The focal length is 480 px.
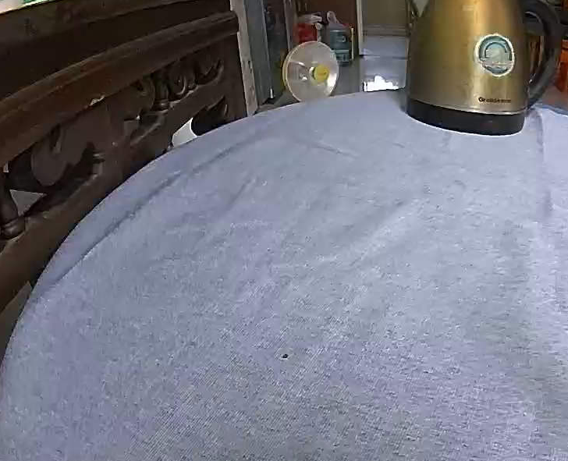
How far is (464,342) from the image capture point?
9.25 inches

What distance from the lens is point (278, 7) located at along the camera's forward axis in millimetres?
3028

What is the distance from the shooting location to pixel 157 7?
1.762ft

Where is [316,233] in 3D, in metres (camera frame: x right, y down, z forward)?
(0.023, 0.002, 0.339)

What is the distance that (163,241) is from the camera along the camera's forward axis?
1.151 ft

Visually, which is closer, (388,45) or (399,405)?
(399,405)

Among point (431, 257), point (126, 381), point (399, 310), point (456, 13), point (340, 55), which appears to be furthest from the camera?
point (340, 55)

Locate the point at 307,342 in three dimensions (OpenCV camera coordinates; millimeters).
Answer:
(12, 58, 244)

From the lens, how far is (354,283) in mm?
286

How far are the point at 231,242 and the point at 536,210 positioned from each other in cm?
24.6

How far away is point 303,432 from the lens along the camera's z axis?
7.69 inches

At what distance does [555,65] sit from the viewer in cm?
54.8

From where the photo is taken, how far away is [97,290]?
30.7 centimetres

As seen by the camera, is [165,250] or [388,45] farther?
[388,45]

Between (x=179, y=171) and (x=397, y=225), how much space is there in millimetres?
233

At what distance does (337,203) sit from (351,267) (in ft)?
0.286

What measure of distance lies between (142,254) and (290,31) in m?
3.438

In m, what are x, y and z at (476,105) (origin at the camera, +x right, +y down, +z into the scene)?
(0.215, -0.153, 0.507)

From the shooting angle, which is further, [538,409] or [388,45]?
[388,45]

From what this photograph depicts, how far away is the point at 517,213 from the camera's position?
0.354m

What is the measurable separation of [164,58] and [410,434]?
536 mm

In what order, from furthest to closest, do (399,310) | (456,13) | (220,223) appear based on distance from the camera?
(456,13) > (220,223) > (399,310)

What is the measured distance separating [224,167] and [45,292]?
214mm
